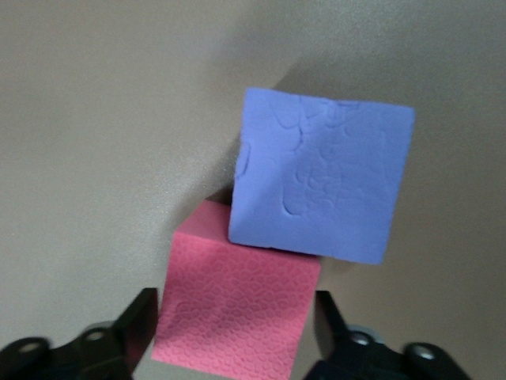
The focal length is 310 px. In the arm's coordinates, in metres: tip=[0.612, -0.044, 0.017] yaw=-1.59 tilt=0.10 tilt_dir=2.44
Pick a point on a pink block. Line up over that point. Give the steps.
Pink block: pixel (233, 313)
Going straight down, the gripper lands at: (236, 309)
Error right in the picture ≈ 0.005 m
Error up in the picture ≈ 0.020 m
Picture right, in the arm's axes = (cos(yaw), sin(yaw)) = (cos(-1.59), sin(-1.59)) = (-0.019, -1.000)
Picture up, in the arm's axes = (-sin(yaw), cos(yaw)) = (1.000, -0.019)
Move = error right * picture right + error up * picture up = 0.005 * (-0.019, -1.000) + 0.020 * (1.000, -0.019) = (0.020, -0.005) m
New position = tip + move = (0.612, -0.044) + (0.020, -0.005) = (0.632, -0.049) m
Length of the move = sqrt(0.020^2 + (-0.005)^2) = 0.021 m
Lined up already (within 0.02 m)? 0.021 >= 0.02, so no
